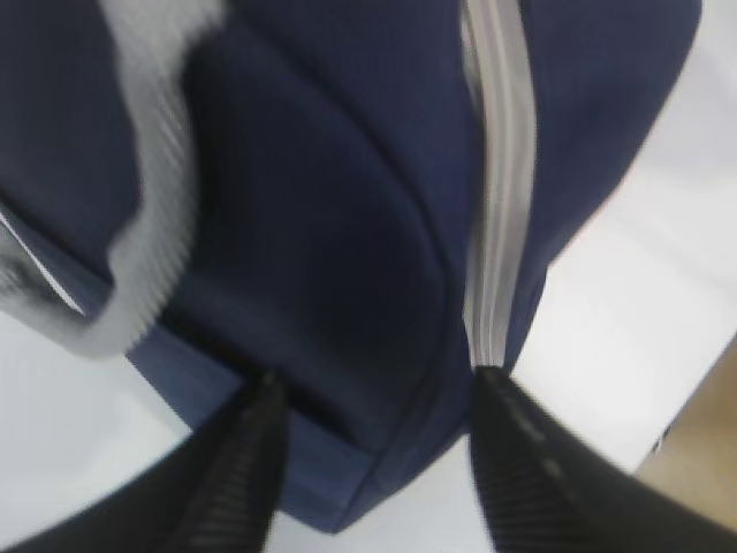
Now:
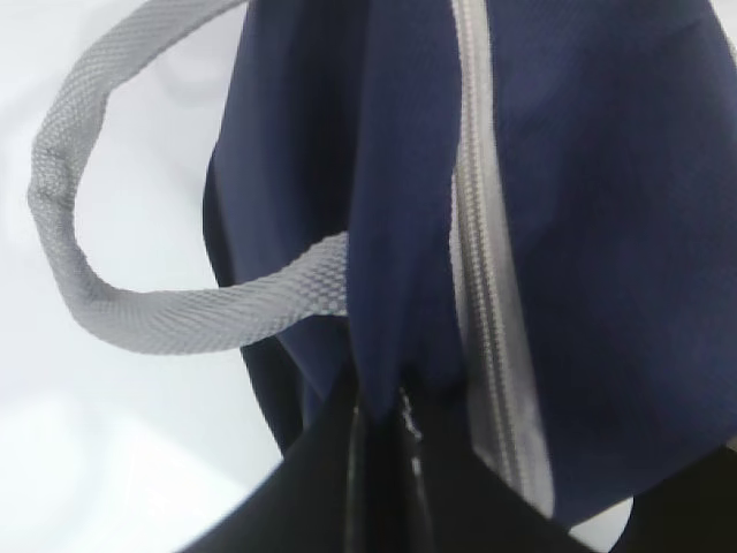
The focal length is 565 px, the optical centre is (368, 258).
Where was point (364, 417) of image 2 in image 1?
on the gripper
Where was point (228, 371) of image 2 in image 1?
out of view
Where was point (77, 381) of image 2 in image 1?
out of view
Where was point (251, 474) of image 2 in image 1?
out of view
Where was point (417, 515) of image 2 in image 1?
on the gripper
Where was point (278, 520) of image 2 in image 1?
on the gripper
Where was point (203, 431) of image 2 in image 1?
out of view
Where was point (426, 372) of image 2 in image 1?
moved
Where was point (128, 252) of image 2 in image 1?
out of view
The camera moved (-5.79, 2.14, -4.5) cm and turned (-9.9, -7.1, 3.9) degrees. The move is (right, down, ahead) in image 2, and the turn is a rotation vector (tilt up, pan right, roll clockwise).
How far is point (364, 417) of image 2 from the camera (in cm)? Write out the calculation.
Same point in image 1: it moves with the camera, so can't triangulate
Estimated depth ≈ 9.5 cm
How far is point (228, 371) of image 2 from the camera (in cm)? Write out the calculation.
Same point in image 1: out of view, so can't triangulate
Estimated depth ≈ 32.6 cm
